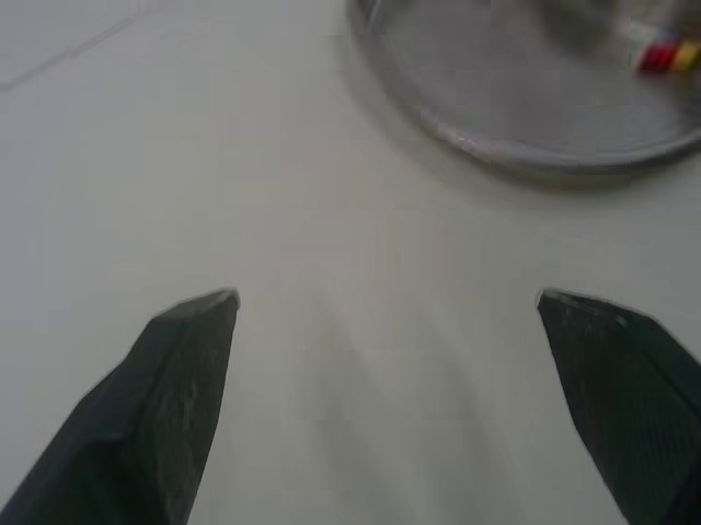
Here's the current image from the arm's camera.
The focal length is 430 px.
For pixel 439,58 and pixel 379,359, whose distance to the camera is larger?
=> Pixel 439,58
Let me know the depth of pixel 611,183.
=> 15.3 cm
Report the point-to-point distance between pixel 393,395 and pixel 450,71.
=> 14.1 cm
Please report the distance between the lens and pixel 450,71.
=> 19.1 cm
How far does the camera sit from pixel 494,202?
=> 15.6 cm
Depth to pixel 393,395, please.
=> 13.9 cm
